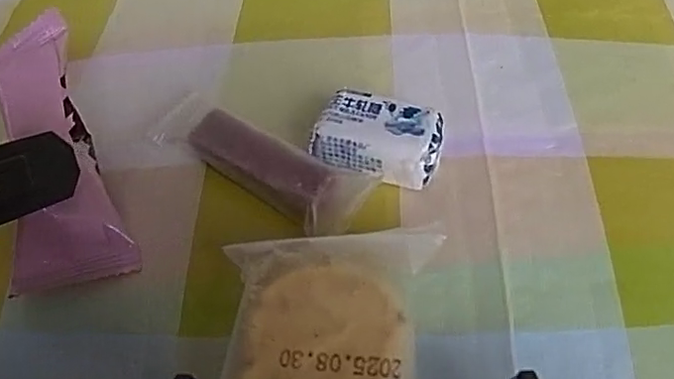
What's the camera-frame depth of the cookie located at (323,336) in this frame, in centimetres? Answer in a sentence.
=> The z-distance from the camera to the cookie located at (323,336) is 12.4 centimetres.
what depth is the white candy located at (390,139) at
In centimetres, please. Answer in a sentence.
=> The depth of the white candy located at (390,139) is 15.9 centimetres.
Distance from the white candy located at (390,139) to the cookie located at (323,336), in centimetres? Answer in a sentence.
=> A straight line from the cookie located at (323,336) to the white candy located at (390,139) would be 6.0 centimetres long.
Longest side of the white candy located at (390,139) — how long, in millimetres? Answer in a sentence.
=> The actual length of the white candy located at (390,139) is close to 34 millimetres.
